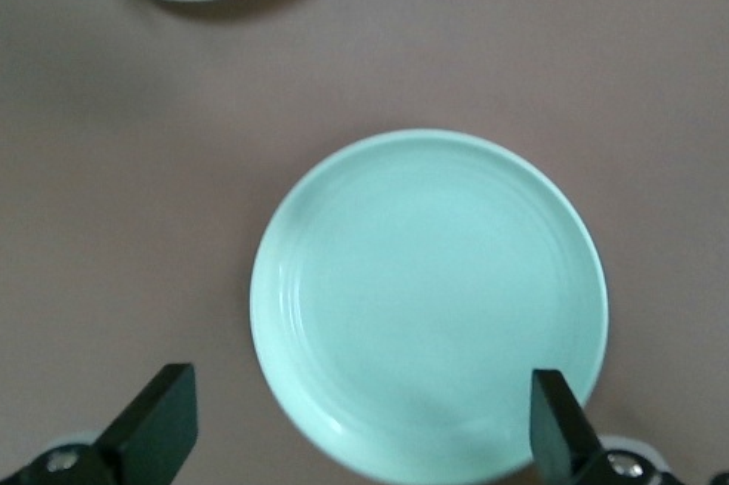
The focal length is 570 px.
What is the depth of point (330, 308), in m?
0.343
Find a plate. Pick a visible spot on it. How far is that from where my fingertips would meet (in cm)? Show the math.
Where the fingertips would meet: pixel (368, 380), depth ≈ 16.4 cm
Plate: pixel (426, 269), depth ≈ 33.7 cm
Forward = object depth - fingertip depth = 33.7 - 16.4 = 17.3 cm
Right of the fingertips ≈ 2.3 cm
Down from the fingertips ≈ -0.3 cm
Distance = sqrt(forward^2 + right^2 + down^2) = sqrt(17.3^2 + 2.3^2 + (-0.3)^2) = 17.5 cm
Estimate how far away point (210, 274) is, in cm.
35.9
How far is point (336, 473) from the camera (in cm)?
35.2
